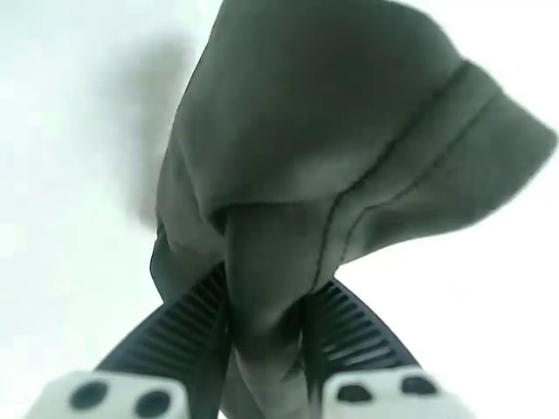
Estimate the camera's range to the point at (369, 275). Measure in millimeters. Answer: 301 millimeters.
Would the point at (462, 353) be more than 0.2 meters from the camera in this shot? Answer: Yes.
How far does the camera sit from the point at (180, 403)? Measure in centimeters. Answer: 7.0 centimeters.
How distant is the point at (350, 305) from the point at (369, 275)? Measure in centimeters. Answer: 20.4 centimeters.
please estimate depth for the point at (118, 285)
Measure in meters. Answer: 0.256 meters.
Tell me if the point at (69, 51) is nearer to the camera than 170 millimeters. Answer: No.
